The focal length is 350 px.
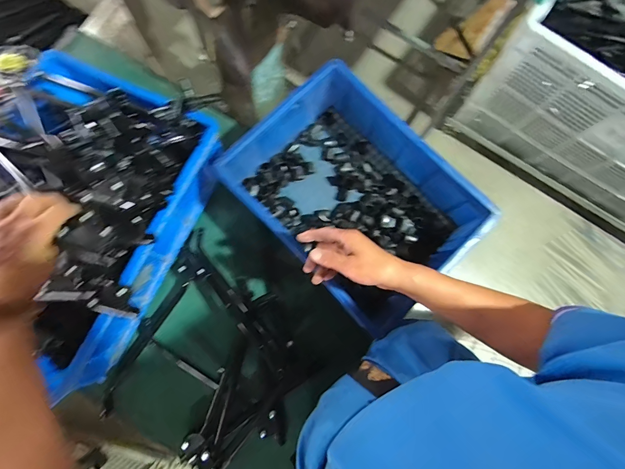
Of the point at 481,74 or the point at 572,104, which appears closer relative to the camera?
the point at 572,104

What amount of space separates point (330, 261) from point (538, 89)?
3.716ft

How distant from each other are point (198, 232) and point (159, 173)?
15.9 cm

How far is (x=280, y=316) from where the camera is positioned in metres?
0.694

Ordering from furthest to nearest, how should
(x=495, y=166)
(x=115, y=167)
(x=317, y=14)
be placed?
(x=495, y=166)
(x=317, y=14)
(x=115, y=167)

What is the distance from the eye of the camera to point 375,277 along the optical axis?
457mm

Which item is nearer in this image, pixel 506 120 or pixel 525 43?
pixel 525 43

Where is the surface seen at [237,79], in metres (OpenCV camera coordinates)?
(-0.235, -0.483, 1.089)

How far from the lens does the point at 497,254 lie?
151.0 centimetres

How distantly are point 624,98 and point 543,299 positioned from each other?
817 mm

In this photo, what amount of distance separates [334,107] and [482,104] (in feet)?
2.972

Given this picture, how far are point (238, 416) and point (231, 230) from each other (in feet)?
1.170

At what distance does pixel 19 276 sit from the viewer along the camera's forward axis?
34.8 cm

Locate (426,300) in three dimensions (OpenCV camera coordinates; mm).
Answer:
(148, 85, 451)

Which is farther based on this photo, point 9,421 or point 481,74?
point 481,74

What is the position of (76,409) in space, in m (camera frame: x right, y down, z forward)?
(-0.851, 0.631, 1.257)

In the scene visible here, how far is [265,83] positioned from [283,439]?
3.390ft

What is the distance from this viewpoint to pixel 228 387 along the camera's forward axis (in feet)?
2.170

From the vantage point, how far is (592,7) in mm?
1381

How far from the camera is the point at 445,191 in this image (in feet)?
2.169

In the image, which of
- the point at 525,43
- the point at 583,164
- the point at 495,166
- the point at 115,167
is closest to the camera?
the point at 115,167

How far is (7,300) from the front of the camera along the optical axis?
1.075ft

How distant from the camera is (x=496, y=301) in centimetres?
43.9
